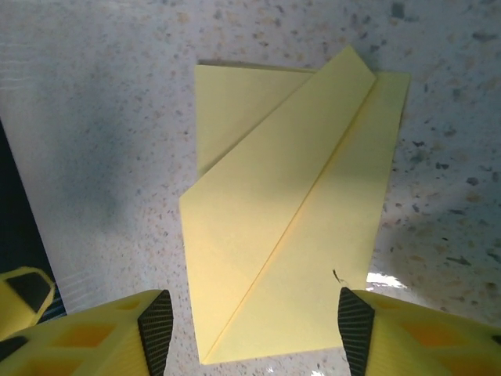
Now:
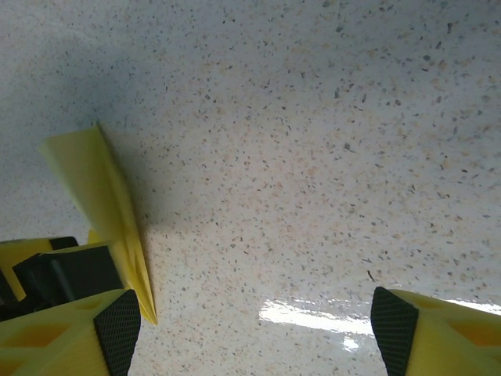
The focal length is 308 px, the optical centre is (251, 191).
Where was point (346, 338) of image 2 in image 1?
out of view
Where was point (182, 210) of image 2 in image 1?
[169, 181]
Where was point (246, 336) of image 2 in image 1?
[265, 356]
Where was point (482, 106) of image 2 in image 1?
out of view
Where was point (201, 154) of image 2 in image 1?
[173, 96]
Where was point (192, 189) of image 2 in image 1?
[173, 151]
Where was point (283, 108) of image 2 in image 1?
out of view
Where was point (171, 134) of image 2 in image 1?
[138, 75]
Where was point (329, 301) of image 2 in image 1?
hidden
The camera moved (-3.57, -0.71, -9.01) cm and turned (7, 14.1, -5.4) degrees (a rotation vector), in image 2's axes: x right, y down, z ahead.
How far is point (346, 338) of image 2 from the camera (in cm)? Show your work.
Match in image 1: out of view, so can't triangulate
Depth by eye ≈ 19.3 cm
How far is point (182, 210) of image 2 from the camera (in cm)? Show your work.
Match in image 1: (169, 181)
Lens distortion: small
Corrected for the turn = (169, 181) rotated by (-7, -14.1, 5.4) degrees = (80, 207)
Disparity in x = 80 − 182 = -102 px
Pixels from centre = 80 − 251 = -171 px
Depth = (focal length × move right − pixels from centre × move ahead) ÷ disparity = (308 × (-3.57) − (-171) × (-9.01)) ÷ (-102) = (-1099.56 − 1540.71) ÷ (-102) = -2640.27 ÷ (-102) = 25.9 cm
